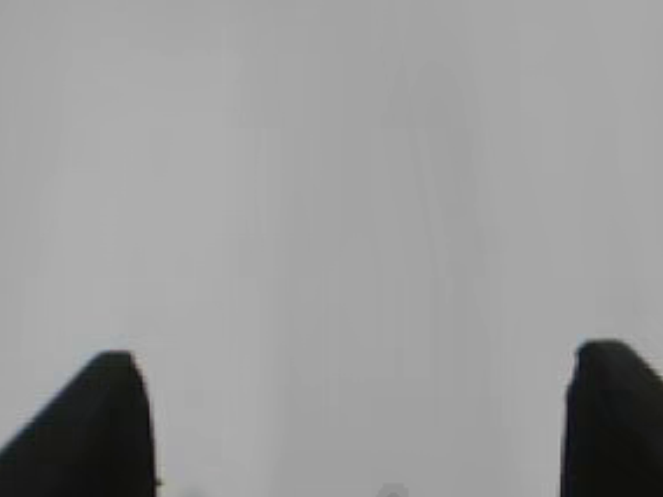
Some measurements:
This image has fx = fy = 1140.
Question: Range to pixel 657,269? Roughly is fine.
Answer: 32 cm

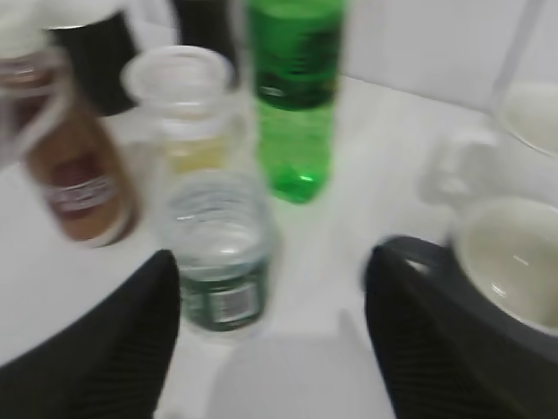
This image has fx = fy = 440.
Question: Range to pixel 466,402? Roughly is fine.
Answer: 7 cm

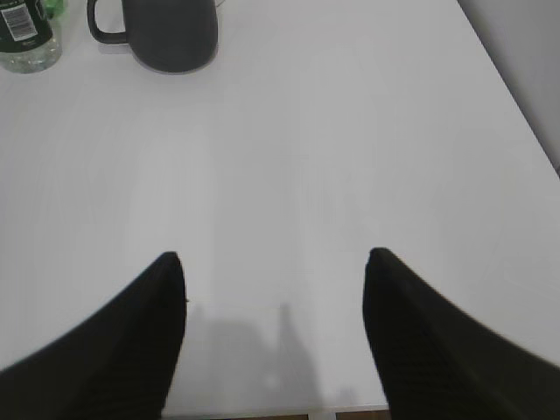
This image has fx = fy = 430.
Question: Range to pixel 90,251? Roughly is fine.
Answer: 29 cm

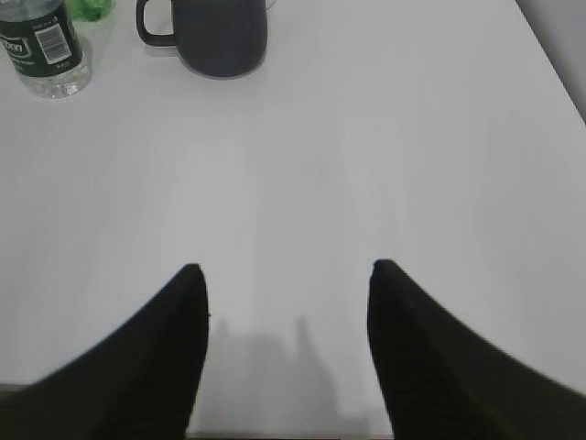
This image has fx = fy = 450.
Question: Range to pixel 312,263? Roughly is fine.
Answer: 31 cm

